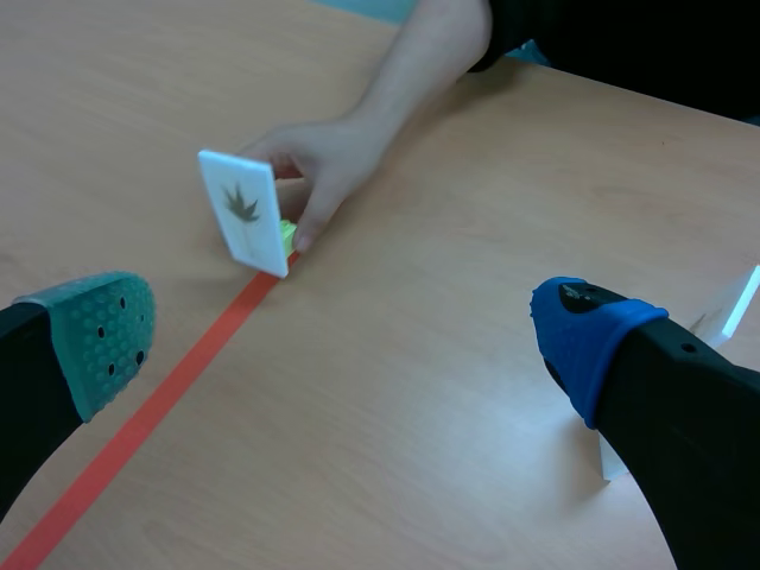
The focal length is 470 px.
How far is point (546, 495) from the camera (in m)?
0.324
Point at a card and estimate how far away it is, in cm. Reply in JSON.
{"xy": [239, 183], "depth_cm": 32.2}
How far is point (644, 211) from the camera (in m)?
0.466
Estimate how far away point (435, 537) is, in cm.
30.8
